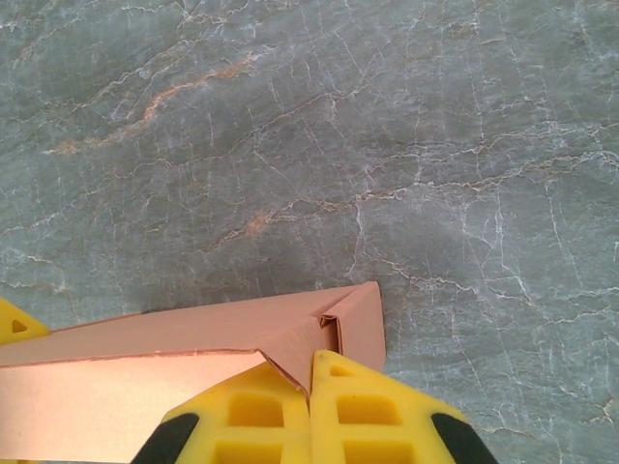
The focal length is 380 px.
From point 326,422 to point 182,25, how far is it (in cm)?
27.1

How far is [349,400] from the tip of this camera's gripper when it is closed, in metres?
0.023

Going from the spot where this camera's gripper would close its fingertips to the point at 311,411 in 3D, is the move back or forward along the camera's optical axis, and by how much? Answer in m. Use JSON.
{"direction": "back", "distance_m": 0.029}

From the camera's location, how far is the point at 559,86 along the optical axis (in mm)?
183

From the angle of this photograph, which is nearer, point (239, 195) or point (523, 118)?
point (523, 118)

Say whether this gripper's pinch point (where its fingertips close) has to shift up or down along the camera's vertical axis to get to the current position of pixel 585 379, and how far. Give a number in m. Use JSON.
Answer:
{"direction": "down", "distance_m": 0.033}

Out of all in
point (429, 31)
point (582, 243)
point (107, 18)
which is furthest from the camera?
point (107, 18)

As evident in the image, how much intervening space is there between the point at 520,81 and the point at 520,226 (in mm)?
73

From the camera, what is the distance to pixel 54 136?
280 millimetres

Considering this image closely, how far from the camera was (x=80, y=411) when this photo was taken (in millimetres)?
111

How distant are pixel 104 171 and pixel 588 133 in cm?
28.9

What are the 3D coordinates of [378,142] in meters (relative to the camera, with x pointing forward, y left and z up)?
(0.207, -0.036, 0.047)

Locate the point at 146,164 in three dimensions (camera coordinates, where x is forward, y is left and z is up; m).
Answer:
(0.252, 0.112, 0.043)

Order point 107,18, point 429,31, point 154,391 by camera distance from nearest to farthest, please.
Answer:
1. point 154,391
2. point 429,31
3. point 107,18

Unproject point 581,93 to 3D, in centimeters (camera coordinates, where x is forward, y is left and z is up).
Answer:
(18.0, -12.9, 6.5)

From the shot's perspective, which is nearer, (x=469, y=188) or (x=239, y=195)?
(x=469, y=188)

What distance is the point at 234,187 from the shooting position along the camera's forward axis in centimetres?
23.1

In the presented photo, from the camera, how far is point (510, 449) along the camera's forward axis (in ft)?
0.581

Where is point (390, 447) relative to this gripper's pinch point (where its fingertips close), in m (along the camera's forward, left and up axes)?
(-0.035, -0.012, 0.001)

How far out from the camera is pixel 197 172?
0.787ft

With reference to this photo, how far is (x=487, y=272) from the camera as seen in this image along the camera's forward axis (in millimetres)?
186

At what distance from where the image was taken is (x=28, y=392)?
11.7 centimetres

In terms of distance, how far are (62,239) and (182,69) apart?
14.9 centimetres

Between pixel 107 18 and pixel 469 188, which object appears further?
pixel 107 18

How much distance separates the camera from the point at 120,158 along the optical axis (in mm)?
260

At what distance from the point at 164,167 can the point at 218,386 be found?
0.204 meters

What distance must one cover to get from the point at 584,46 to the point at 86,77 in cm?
31.3
